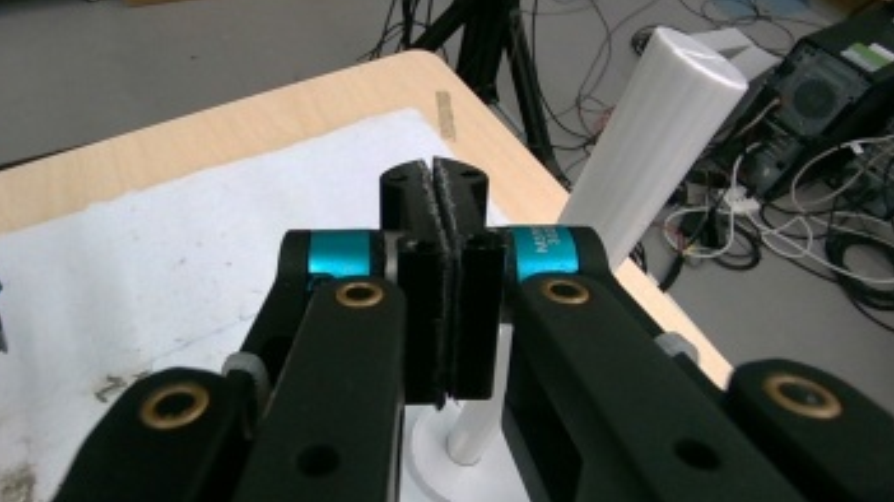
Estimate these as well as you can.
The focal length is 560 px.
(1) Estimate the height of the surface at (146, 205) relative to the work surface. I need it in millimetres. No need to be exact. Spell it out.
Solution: zero millimetres
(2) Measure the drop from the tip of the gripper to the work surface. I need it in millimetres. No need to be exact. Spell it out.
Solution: two hundred twenty millimetres
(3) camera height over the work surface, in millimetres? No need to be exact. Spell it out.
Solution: three hundred thirteen millimetres
